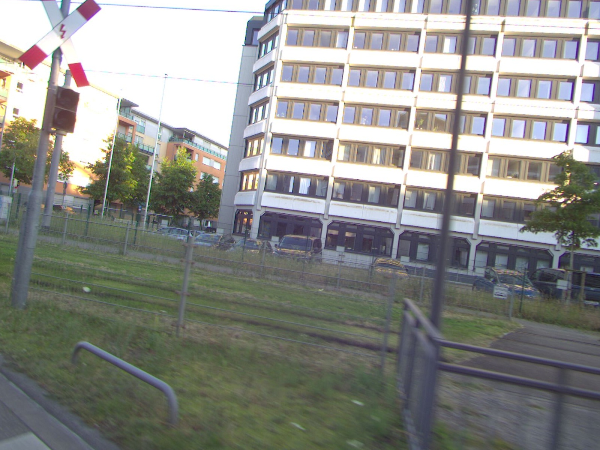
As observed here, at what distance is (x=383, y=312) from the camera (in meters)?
8.92

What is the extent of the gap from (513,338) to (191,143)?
213 feet

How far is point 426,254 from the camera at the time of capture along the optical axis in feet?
99.3

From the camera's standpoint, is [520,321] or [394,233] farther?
[394,233]

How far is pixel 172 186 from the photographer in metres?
34.2

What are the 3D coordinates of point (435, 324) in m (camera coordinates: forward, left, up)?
(8.55, -3.15, -2.23)

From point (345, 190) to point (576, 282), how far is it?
2061cm

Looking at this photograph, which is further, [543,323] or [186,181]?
[186,181]

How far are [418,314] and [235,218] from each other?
28.5 metres

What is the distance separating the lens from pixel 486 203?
97.3ft

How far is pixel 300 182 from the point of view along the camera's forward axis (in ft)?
106

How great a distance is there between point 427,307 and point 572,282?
5.29 m

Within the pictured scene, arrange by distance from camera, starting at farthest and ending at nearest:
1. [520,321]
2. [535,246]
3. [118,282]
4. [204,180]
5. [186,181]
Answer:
[204,180], [186,181], [535,246], [520,321], [118,282]

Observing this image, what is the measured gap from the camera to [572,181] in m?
14.0

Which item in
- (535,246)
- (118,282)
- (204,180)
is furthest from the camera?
(204,180)

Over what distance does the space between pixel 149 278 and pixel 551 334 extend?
1055 cm

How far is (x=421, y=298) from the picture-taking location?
11.3m

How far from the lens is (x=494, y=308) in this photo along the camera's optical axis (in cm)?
1286

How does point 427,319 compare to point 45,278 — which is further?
point 427,319

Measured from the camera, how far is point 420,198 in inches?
1197

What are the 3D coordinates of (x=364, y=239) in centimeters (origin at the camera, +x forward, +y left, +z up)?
(3104, -544, -116)

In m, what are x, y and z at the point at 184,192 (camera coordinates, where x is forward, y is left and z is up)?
(34.69, 10.77, 2.91)

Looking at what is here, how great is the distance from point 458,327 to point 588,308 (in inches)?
344
